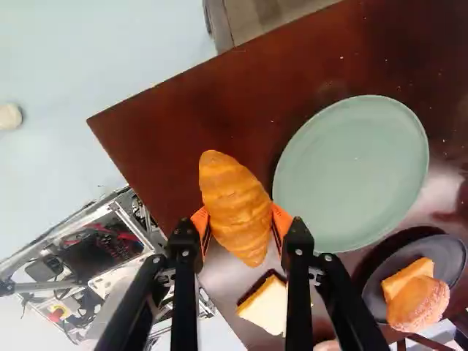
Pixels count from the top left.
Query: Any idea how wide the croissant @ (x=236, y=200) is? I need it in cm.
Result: Approx. 5.7 cm
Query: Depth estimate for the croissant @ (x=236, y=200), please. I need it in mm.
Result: Approx. 151 mm
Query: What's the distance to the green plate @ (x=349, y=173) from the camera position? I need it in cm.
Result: Approx. 28.2 cm
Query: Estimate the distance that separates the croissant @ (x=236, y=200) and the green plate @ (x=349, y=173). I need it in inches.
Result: Approx. 8.8 in
